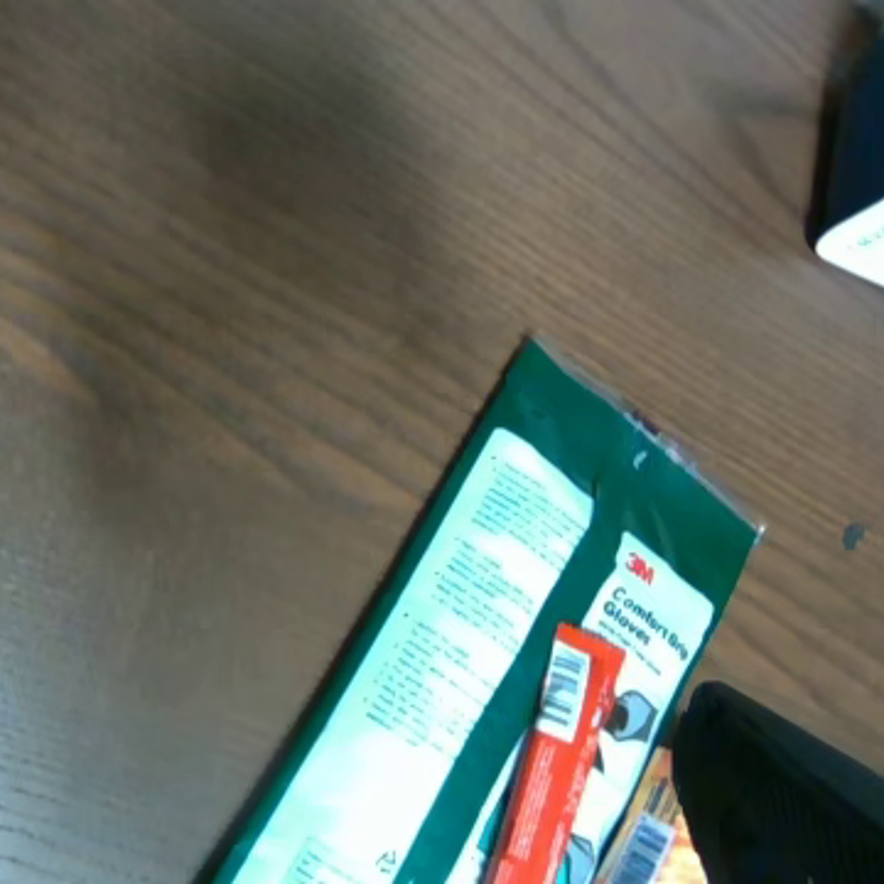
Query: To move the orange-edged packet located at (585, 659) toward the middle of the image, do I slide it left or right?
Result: Left.
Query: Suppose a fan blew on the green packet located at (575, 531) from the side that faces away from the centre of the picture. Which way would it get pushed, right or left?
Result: Left.
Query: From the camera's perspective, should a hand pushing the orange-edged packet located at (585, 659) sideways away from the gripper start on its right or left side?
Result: Left.
